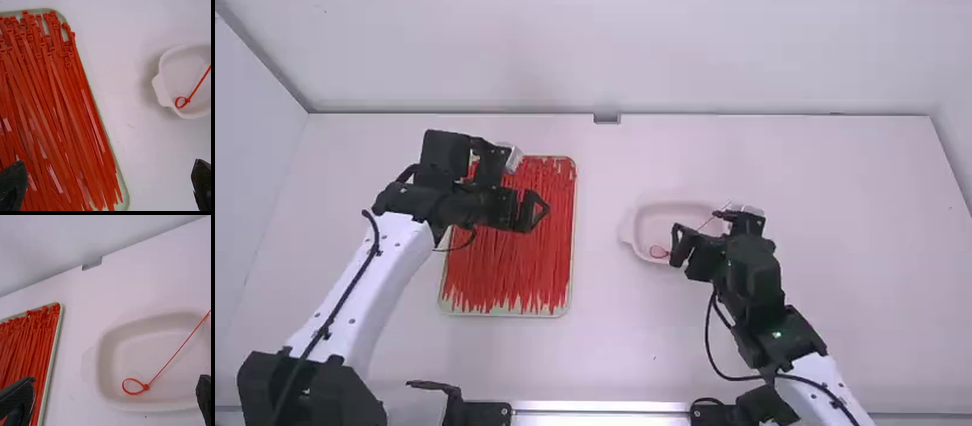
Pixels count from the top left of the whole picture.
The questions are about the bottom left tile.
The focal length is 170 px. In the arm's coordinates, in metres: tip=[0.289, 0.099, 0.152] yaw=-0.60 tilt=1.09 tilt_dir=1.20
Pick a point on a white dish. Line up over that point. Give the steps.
White dish: at (168, 402)
Spot straight below the gripper: (171, 415)
Offset right in the image ~ 0.001 m
Offset up in the image ~ 0.014 m
Image right, in the arm's axes = (cos(yaw), sin(yaw)) = (cos(-0.60), sin(-0.60)) = (0.825, -0.565)
Image up, in the arm's axes = (-sin(yaw), cos(yaw)) = (0.565, 0.825)
Move = offset right * image right + offset up * image up = 0.001 * (0.825, -0.565) + 0.014 * (0.565, 0.825) = (0.009, 0.011) m
Target = tip + move = (0.289, 0.099) + (0.009, 0.011) = (0.298, 0.110) m
Distance to move = sqrt(0.009**2 + 0.011**2) = 0.014 m
Already lined up (within 0.02 m)? 0.014 < 0.02, so yes
